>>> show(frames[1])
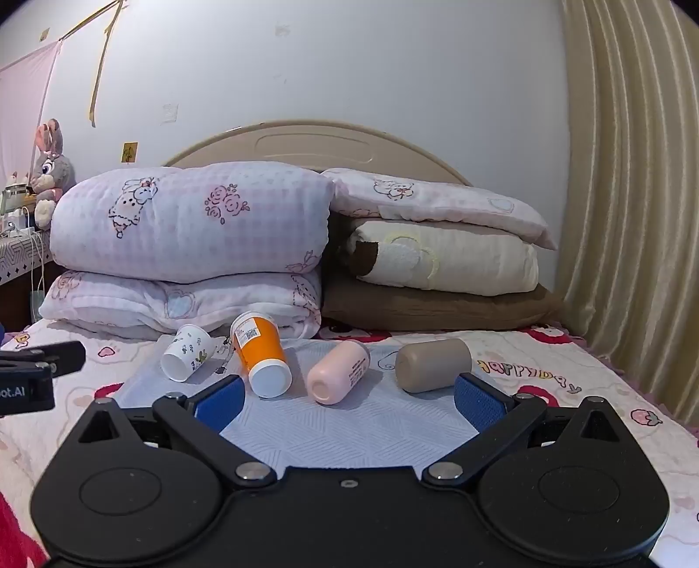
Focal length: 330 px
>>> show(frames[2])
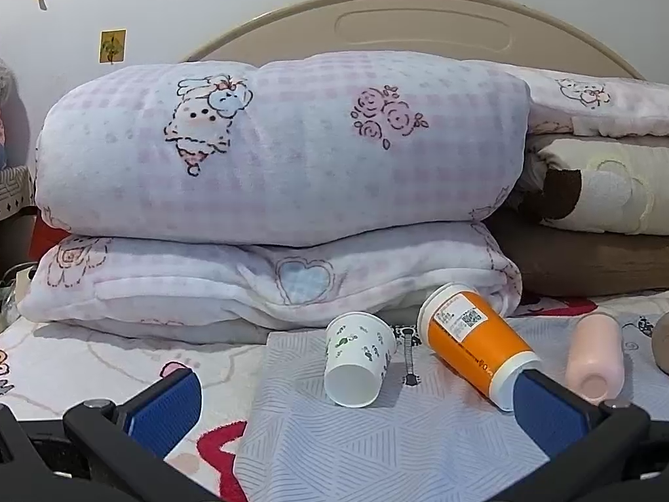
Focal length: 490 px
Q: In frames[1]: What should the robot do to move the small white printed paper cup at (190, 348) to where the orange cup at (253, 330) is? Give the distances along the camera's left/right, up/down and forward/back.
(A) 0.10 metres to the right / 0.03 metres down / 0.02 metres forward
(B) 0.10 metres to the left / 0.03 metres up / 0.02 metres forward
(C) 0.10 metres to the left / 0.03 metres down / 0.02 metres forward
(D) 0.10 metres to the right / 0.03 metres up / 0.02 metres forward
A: D
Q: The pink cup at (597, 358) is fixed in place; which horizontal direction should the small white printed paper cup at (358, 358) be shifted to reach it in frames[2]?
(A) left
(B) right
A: B
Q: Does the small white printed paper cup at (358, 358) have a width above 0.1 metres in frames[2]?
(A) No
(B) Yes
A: A
